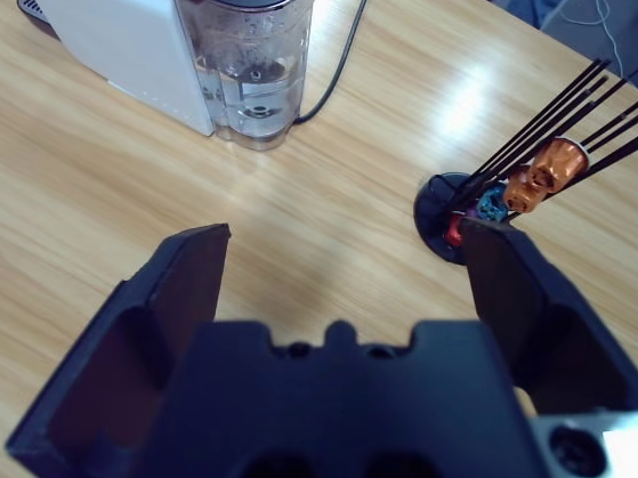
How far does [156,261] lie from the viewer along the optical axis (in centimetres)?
8.7

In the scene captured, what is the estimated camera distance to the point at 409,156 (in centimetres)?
39.5

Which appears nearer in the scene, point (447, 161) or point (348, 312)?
point (348, 312)

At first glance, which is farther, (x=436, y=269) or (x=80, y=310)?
(x=436, y=269)

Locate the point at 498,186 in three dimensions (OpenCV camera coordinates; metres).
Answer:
(0.147, -0.043, 0.271)

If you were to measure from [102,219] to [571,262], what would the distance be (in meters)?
0.504

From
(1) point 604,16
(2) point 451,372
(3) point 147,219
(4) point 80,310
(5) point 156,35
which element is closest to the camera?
(2) point 451,372

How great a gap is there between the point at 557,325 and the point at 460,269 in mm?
307

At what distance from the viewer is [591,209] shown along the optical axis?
1.328 ft

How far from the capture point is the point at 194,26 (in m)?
0.239

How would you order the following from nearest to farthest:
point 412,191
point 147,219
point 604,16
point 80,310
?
point 80,310 < point 147,219 < point 412,191 < point 604,16

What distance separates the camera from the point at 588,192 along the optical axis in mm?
412

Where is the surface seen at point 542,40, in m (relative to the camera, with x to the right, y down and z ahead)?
(0.334, -0.297, 0.484)

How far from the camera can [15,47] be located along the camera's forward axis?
37.7 cm

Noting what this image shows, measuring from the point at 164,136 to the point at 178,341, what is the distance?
33.6 cm

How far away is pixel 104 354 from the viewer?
0.065m

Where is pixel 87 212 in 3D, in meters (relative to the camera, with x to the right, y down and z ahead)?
(-0.218, -0.025, 0.333)

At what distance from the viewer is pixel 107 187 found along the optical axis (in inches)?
13.48

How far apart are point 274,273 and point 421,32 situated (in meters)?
0.385

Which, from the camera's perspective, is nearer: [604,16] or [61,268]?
[61,268]

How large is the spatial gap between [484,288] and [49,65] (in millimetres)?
480

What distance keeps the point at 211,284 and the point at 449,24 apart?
526 mm

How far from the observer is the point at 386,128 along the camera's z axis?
403mm
